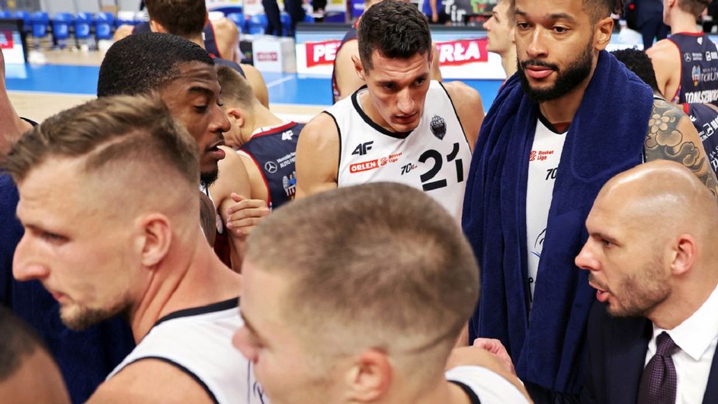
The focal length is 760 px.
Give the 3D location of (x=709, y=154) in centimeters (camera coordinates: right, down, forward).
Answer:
(160, -22, 344)

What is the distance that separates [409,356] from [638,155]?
1638mm

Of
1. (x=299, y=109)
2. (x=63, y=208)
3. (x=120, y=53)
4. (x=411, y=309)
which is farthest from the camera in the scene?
(x=299, y=109)

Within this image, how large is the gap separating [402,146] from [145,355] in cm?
224

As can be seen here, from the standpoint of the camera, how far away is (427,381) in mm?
1162

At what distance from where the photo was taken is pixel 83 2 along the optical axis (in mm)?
22779

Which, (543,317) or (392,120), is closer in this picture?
(543,317)

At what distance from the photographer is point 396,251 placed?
3.65 feet

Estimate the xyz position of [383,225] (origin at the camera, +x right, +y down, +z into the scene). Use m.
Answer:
(0.04, 0.03, 1.13)

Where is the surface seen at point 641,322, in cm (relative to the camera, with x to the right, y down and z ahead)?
(79, 34, 211)

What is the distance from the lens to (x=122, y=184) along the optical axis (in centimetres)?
149

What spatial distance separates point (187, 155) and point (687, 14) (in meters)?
5.19

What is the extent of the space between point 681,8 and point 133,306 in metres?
5.41

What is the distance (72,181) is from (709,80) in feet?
17.7

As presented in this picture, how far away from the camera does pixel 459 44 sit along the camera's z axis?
43.0 feet

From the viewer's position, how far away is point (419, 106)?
131 inches

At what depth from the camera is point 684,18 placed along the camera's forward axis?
5.78m

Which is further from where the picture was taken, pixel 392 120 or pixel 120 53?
pixel 392 120

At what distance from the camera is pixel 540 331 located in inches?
101

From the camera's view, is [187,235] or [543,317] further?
[543,317]

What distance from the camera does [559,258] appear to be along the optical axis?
248cm

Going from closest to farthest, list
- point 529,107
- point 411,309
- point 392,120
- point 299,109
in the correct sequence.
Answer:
point 411,309 < point 529,107 < point 392,120 < point 299,109

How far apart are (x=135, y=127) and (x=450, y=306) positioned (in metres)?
0.79
